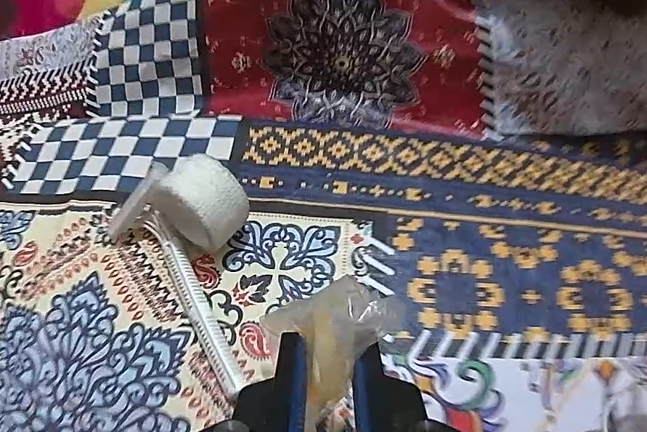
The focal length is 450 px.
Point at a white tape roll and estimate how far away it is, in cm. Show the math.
Pixel: (203, 203)
Edges: (171, 170), (233, 232)
Size in the image = √((233 − 171)² + (232 − 170)²) = 88 px
Real size ≈ 3.6 cm
Depth = focal length × real size / size in the image = 450 × 3.6 / 88 = 18.4 cm
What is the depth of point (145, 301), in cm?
18.0
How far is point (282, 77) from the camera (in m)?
0.31
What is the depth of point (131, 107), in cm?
32.3
